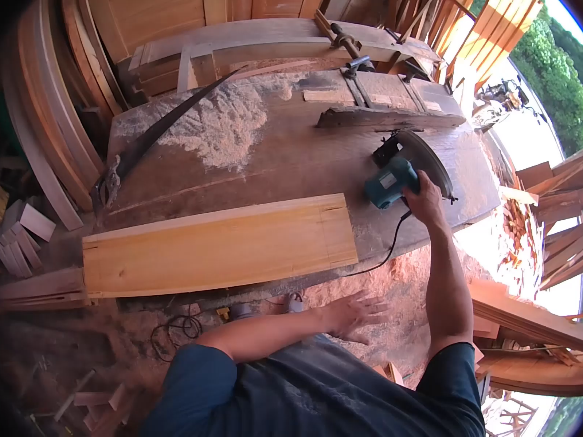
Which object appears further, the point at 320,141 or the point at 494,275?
the point at 494,275

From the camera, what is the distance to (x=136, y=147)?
0.567 metres

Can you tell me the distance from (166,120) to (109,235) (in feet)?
1.307

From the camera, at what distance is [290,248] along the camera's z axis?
507 millimetres

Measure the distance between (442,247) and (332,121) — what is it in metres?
0.467

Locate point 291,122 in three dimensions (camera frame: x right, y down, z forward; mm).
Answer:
(-2, -294, 638)

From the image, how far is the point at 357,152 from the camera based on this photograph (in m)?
0.643

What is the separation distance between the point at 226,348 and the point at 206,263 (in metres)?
0.231

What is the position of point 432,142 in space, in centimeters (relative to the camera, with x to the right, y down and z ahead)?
(54.9, -29.8, 71.2)

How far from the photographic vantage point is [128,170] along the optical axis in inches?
21.56

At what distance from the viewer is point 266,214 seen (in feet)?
1.675

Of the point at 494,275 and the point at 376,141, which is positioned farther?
the point at 494,275

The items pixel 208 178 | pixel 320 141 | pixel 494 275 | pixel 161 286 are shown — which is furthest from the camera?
pixel 494 275

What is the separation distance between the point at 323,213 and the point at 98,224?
63.5cm

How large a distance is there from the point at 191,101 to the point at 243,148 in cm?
28.1

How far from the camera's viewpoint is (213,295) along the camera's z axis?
20.01 inches

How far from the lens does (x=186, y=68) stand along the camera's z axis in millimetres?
721

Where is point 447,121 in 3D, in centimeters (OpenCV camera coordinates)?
(62.1, -39.3, 67.4)

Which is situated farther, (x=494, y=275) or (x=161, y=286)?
(x=494, y=275)

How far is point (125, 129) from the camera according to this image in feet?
1.882

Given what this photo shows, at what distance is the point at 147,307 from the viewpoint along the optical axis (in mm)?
486

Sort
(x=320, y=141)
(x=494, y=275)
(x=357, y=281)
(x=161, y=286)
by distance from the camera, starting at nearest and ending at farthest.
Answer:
(x=161, y=286) → (x=320, y=141) → (x=357, y=281) → (x=494, y=275)

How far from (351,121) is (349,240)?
0.365 meters
